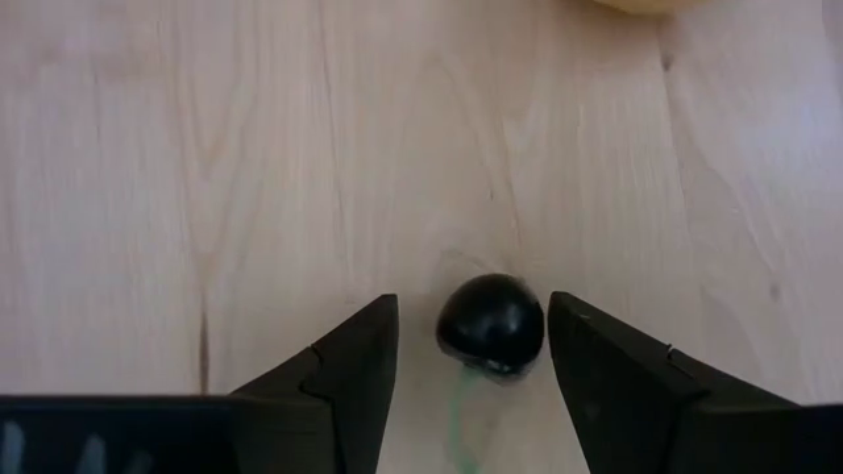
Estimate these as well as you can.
Please say distance from gripper finger tip until the small dark round fruit at column 490, row 323. Tell me briefly. Distance is 0.010 m.
